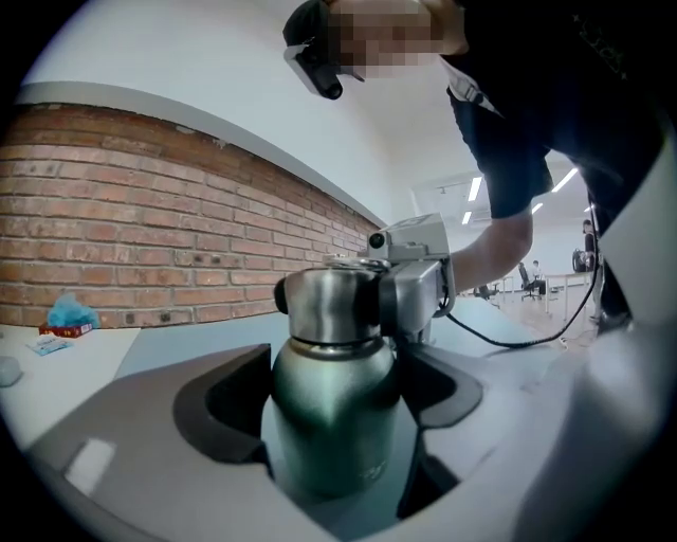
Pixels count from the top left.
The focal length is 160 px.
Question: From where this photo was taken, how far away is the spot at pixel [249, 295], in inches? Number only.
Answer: 20.7

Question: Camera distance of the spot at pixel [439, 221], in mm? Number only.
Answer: 132

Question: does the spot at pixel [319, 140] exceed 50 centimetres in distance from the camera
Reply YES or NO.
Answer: YES

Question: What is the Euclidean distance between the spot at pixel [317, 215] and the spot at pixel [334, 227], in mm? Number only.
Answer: 155

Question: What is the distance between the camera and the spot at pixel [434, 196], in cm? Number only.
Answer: 320.4

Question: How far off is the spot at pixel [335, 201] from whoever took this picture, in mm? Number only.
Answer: 984

